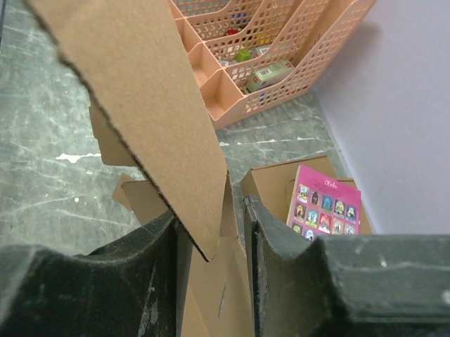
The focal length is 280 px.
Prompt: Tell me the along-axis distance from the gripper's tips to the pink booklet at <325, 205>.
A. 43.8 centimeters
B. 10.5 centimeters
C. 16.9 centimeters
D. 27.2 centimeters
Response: C. 16.9 centimeters

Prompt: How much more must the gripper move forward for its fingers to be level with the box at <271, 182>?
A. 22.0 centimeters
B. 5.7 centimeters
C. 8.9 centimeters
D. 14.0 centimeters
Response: A. 22.0 centimeters

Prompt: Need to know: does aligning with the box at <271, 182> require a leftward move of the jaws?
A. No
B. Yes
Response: A. No

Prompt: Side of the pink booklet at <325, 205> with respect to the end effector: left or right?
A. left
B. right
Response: B. right

